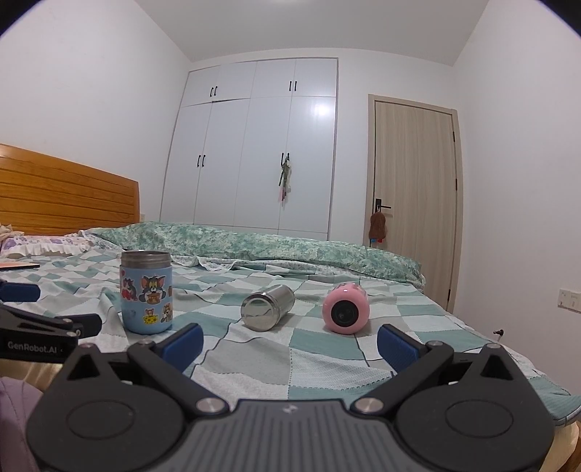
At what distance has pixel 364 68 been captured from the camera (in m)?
2.174

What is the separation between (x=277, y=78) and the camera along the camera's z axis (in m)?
2.316

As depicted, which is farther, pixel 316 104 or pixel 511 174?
pixel 316 104

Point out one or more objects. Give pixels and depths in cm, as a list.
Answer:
- steel cup (268, 307): 42.3 cm
- blue cartoon cup (146, 292): 32.9 cm
- pink cup (346, 308): 43.6 cm

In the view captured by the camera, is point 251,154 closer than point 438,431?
No

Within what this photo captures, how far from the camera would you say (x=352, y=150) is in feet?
7.376

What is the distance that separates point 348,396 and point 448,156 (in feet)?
8.548

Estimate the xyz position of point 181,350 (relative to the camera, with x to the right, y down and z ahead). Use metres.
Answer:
(-0.049, 0.039, 0.109)

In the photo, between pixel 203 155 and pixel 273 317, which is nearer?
pixel 273 317

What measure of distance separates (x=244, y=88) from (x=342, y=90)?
39.65 inches

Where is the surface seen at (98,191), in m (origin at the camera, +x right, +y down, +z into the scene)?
(-1.460, -0.533, 1.601)

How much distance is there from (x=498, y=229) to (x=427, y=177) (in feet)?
2.749

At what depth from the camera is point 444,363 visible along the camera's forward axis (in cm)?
7.3

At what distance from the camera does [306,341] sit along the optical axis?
385 millimetres

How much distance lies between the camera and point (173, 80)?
2275 mm

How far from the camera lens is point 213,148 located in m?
2.456

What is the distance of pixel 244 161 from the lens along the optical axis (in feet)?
7.897

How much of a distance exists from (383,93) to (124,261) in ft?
8.930
